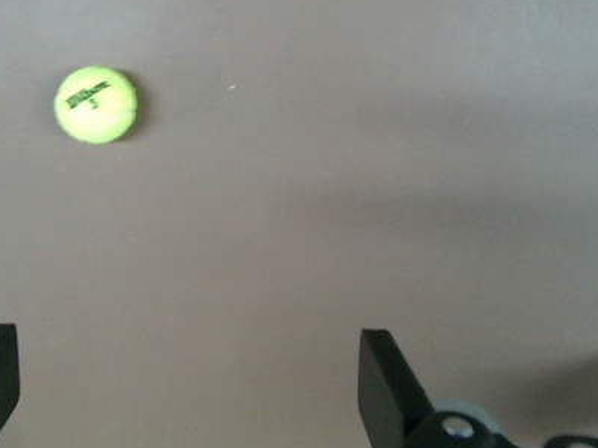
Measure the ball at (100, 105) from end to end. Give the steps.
True size ≈ 7.1 cm
Edge pixels: (54, 105), (136, 105)
Size in the image = 136 − 54 = 82 px
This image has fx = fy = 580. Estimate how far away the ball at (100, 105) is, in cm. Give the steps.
Depth = focal length × true size / size in the image = 580 × 7.1 / 82 = 50.2 cm
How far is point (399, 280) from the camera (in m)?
0.56
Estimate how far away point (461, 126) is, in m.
0.54
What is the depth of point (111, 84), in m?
0.50
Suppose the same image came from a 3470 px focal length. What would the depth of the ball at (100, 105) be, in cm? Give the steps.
Depth = focal length × true size / size in the image = 3470 × 7.1 / 82 = 300.5 cm
